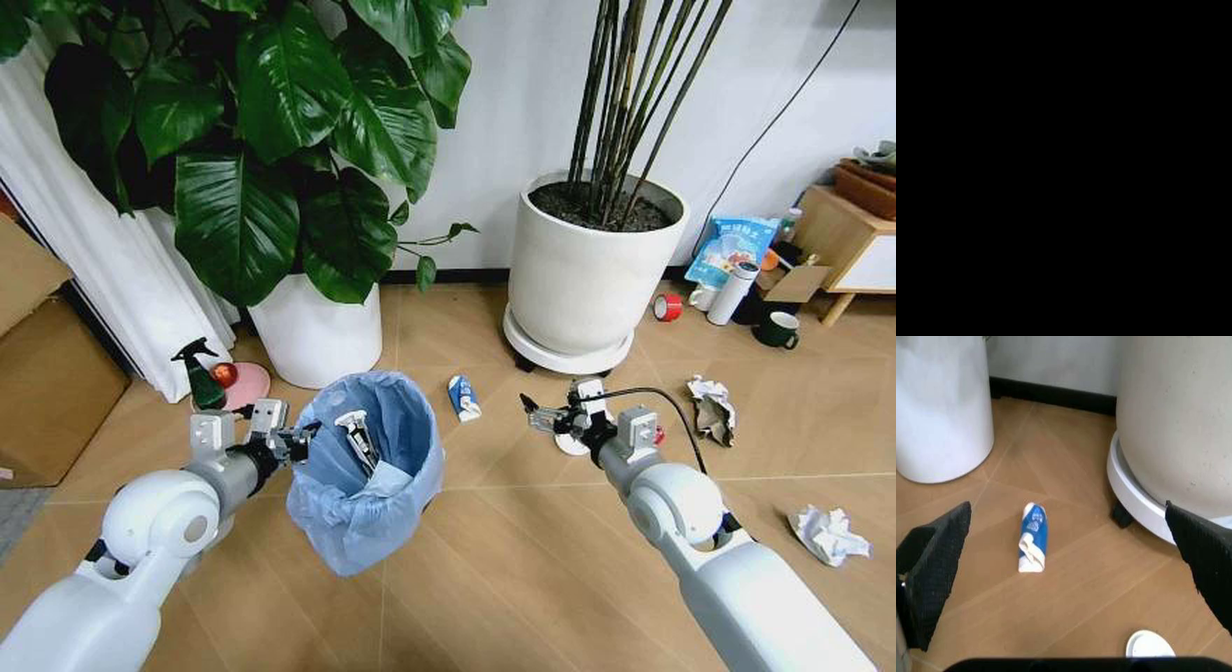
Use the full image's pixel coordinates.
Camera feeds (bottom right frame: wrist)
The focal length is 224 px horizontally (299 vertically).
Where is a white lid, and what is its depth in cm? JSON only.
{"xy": [1149, 645], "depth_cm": 42.0}
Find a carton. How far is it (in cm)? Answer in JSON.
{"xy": [1032, 545], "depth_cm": 50.8}
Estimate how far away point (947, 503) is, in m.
0.66
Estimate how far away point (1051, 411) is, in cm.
95.7
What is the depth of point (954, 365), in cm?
56.4
